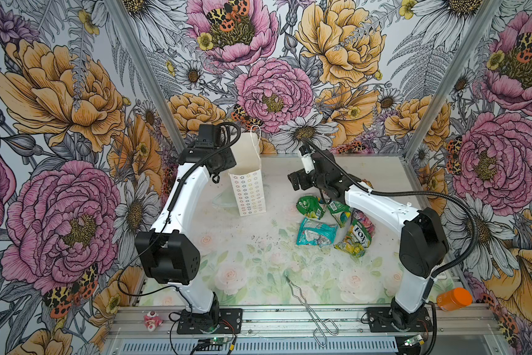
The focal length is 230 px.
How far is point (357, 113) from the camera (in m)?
1.089
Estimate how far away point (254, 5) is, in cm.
77.1
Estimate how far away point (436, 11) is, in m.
0.786
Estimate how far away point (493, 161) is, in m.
0.765
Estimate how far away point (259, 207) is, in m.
0.967
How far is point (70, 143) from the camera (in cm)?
61.0
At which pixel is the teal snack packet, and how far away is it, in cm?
(311, 232), 90.3 cm
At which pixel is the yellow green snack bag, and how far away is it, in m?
(361, 231), 0.850 m
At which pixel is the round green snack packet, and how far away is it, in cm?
(308, 205), 97.1 cm
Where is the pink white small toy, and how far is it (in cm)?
(151, 321), 72.1 cm
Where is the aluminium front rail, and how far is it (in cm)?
(276, 323), 76.4 cm
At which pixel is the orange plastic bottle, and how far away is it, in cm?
(457, 298), 70.5 cm
